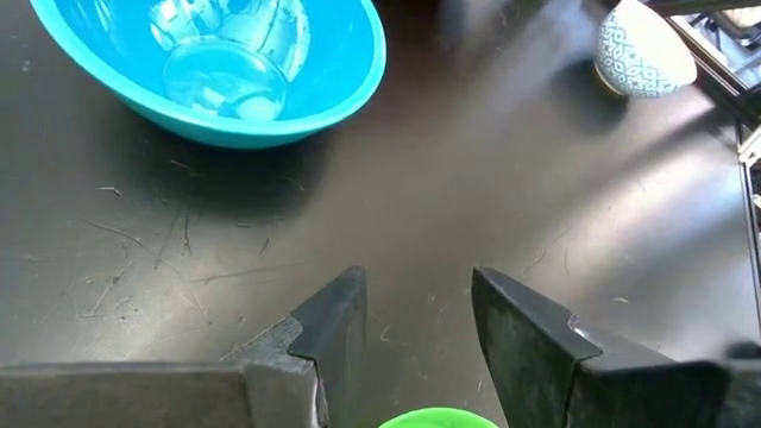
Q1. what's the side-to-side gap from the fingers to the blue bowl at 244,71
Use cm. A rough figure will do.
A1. Maybe 10 centimetres to the left.

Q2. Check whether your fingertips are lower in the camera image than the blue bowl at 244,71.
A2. Yes.

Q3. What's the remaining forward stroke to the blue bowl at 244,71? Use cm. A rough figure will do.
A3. 16 centimetres ahead.

